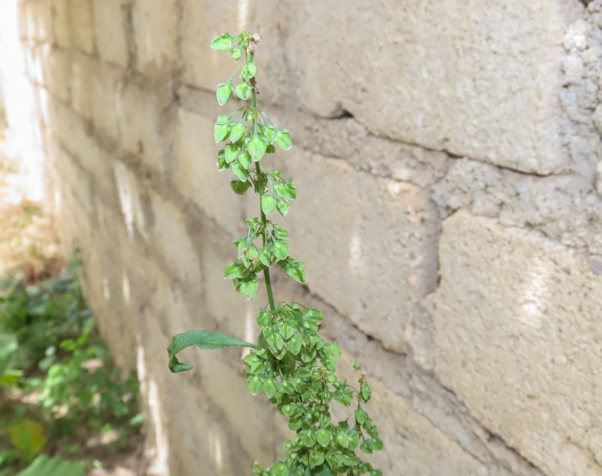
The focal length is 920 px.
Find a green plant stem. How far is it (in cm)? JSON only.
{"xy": [260, 194], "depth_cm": 28.8}
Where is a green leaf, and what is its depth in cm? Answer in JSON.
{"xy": [200, 343], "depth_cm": 30.4}
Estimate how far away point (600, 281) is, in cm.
31.4
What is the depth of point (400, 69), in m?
0.382
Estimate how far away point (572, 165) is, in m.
0.325
